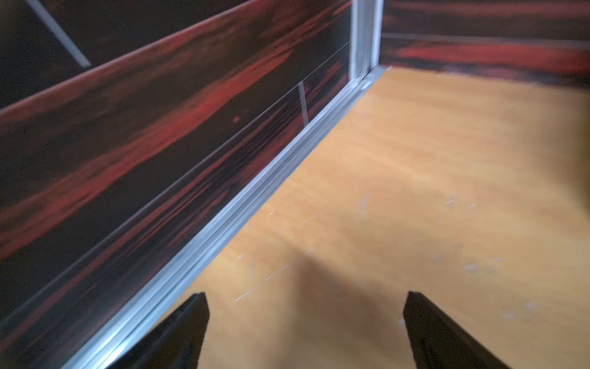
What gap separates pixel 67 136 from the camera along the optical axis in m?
0.165

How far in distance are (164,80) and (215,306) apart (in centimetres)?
20.6

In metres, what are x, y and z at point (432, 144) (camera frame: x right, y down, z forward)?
(0.165, -0.050, 0.263)

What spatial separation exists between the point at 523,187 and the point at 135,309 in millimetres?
414

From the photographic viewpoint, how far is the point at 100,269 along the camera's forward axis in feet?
0.719

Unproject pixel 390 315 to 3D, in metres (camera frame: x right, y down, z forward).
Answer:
(0.069, 0.093, 0.161)

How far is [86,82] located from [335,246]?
24.5 centimetres

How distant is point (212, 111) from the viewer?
9.93 inches

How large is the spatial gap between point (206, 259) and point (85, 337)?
13.9 cm

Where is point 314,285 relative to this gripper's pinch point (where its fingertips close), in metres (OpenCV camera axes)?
(0.010, 0.031, 0.088)

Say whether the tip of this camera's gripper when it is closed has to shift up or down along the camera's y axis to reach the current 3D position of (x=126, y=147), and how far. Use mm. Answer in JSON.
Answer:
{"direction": "up", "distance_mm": 86}

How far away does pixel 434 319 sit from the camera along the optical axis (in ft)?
0.231

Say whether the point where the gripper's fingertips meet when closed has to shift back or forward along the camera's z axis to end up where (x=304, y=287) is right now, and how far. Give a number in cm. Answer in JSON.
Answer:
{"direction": "forward", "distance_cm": 8.8}

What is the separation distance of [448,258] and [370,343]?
96mm

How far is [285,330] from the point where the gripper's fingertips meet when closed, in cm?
9.2

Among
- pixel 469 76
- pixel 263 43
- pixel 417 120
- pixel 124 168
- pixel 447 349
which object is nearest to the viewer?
pixel 447 349

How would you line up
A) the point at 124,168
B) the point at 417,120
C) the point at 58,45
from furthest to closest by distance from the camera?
the point at 417,120, the point at 124,168, the point at 58,45

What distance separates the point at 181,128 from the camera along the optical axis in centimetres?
23.1

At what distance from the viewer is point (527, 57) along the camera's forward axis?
29.7 centimetres

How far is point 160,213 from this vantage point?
24.7 centimetres

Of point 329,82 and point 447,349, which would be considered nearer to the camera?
point 447,349

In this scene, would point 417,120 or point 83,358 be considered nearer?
point 83,358

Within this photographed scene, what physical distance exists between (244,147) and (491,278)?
306 mm

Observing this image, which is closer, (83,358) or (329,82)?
(83,358)

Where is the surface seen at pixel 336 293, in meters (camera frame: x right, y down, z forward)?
(0.030, 0.085, 0.177)

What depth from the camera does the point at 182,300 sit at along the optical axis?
195mm

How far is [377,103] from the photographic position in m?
0.338
